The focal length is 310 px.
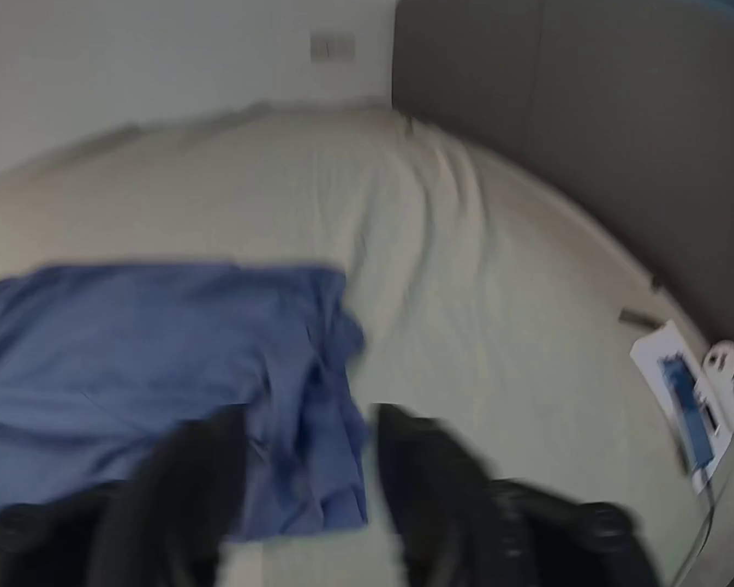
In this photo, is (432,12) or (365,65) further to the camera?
(365,65)

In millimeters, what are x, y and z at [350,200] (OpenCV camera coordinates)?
(-24, -141, 456)

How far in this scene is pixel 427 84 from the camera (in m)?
0.86

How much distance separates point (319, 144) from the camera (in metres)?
0.66

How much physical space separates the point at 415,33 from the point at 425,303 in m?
1.03

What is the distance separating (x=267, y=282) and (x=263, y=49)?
3.518ft

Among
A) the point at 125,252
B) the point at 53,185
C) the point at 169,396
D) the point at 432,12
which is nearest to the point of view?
the point at 169,396

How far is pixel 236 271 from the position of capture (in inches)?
11.39

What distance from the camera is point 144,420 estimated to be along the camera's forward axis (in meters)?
0.17

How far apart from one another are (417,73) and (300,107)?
0.44m

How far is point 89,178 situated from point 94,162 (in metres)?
0.16

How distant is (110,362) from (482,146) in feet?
2.85

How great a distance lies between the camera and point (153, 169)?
52.6 cm

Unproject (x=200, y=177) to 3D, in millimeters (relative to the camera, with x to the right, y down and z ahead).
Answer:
(-311, -221, 497)

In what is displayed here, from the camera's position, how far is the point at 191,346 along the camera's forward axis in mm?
225

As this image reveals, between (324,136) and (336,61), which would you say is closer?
(324,136)

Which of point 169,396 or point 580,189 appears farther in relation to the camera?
point 580,189

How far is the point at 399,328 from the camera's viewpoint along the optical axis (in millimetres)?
286

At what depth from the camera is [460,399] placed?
0.782 ft

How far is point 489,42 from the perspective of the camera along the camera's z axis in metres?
0.56

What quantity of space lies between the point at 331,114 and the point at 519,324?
911 millimetres

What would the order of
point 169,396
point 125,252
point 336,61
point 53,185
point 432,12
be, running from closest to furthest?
point 169,396, point 125,252, point 53,185, point 432,12, point 336,61

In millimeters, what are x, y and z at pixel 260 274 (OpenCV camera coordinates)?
(-104, -18, 290)
